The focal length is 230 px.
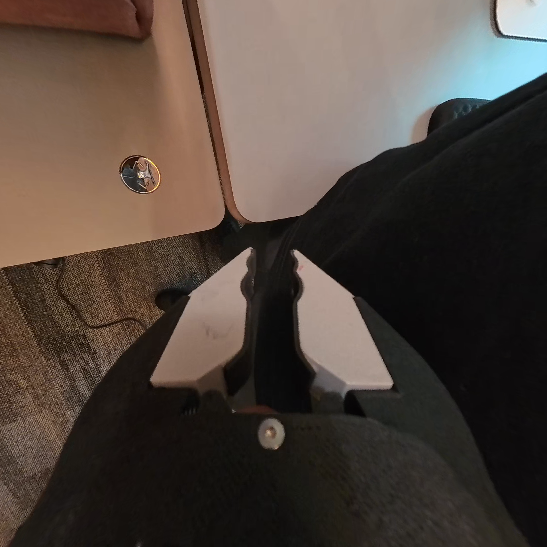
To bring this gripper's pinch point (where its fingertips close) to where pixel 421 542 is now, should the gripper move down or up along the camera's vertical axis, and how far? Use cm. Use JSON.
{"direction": "down", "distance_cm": 5.8}

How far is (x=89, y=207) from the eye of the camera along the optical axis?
0.213 metres

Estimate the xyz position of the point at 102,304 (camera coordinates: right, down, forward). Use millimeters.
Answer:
(-644, 118, 866)

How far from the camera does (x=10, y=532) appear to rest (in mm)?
883

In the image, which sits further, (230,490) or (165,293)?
(165,293)

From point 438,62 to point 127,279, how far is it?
40.24 inches

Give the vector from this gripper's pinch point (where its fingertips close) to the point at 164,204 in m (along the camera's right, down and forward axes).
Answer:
(-0.113, -0.056, 0.086)

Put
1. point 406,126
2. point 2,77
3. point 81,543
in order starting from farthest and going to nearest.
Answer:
point 406,126 > point 2,77 > point 81,543

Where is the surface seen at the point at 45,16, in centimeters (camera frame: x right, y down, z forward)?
(-15.6, -17.6, 15.7)

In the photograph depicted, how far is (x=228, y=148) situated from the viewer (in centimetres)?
22.1

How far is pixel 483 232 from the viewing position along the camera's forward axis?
9.7cm

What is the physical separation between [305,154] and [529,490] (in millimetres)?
278

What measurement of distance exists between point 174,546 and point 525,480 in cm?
11.7

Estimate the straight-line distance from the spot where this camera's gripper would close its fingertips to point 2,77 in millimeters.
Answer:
251

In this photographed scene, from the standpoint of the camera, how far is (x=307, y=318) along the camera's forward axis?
0.278ft

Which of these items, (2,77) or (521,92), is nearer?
(521,92)

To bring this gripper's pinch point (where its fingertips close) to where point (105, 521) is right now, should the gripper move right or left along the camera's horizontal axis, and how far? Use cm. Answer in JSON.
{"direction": "left", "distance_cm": 2.8}

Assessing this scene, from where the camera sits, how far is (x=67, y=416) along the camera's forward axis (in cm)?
88.7

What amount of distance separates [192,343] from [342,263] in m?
0.121

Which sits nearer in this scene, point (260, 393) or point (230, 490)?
point (230, 490)

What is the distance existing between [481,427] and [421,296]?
5.3 centimetres

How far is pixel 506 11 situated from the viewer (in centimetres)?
35.2

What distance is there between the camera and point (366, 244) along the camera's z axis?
150mm

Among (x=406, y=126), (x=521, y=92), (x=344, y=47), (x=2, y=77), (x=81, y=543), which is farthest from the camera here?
(x=406, y=126)

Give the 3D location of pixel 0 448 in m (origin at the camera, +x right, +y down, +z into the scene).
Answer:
(-0.973, 0.624, 0.820)

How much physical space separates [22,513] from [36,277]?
939 mm

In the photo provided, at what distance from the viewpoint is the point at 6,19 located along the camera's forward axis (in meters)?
0.155
